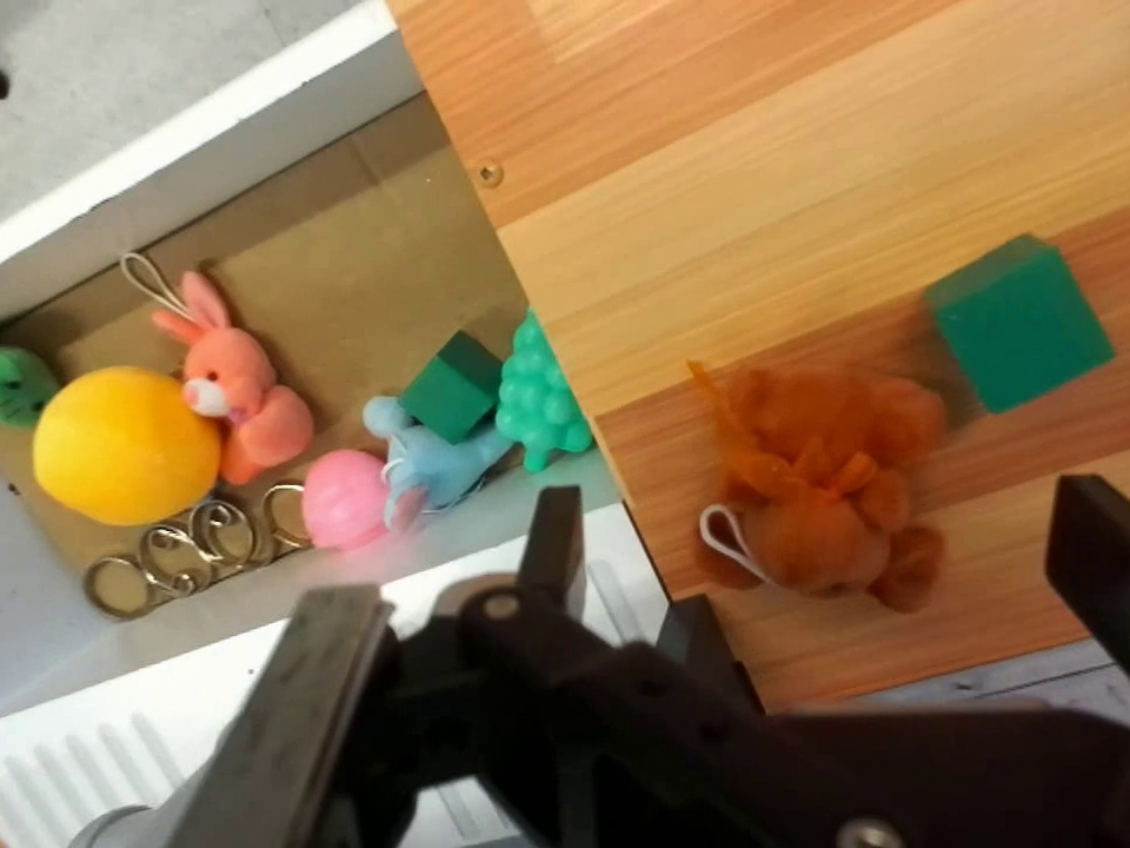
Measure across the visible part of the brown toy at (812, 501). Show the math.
Actual size ≈ 5.5 cm
Edges: (807, 593), (821, 370)
Size in pixels = √((821 − 807)² + (593 − 370)²) = 223 px
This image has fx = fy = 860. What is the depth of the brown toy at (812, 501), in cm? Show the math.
Distance from the camera = focal length × actual size / size in pixels = 860 × 5.5 / 223 = 21.2 cm
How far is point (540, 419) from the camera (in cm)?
31.8
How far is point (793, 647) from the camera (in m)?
0.251
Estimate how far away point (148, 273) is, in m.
0.365
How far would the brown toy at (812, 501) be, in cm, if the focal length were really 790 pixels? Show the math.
Distance from the camera = focal length × actual size / size in pixels = 790 × 5.5 / 223 = 19.5 cm
